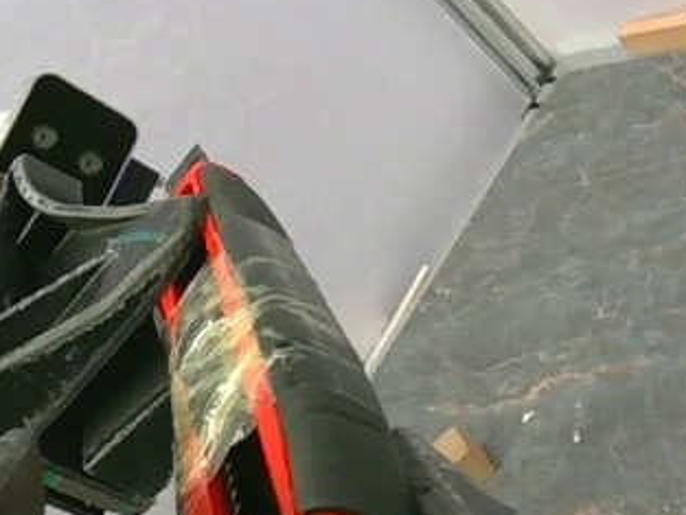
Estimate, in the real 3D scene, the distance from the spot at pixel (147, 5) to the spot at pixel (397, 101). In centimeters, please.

Around 24.9 centimeters, point to point.

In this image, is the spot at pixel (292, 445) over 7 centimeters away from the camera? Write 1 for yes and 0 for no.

1

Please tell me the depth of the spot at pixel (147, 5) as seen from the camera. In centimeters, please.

About 76.4 centimeters from the camera.

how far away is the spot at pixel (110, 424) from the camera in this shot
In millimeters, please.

Approximately 221 millimeters.

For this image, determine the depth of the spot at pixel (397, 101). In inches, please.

That's 35.1 inches.

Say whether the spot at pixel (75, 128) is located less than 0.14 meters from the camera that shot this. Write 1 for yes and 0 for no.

0

